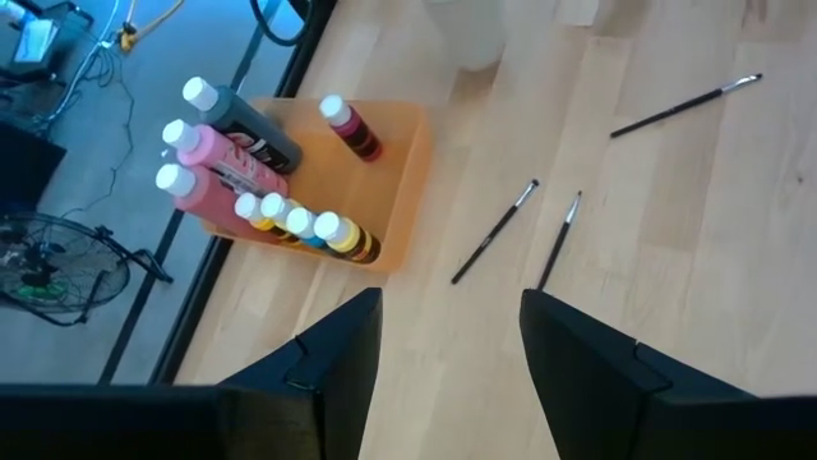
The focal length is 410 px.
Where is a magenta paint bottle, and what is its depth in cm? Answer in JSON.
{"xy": [206, 148], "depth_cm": 42.8}
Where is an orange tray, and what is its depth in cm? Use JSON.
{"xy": [370, 192], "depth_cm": 50.6}
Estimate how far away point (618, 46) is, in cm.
45.1
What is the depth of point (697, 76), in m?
0.412
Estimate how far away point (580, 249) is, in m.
0.401
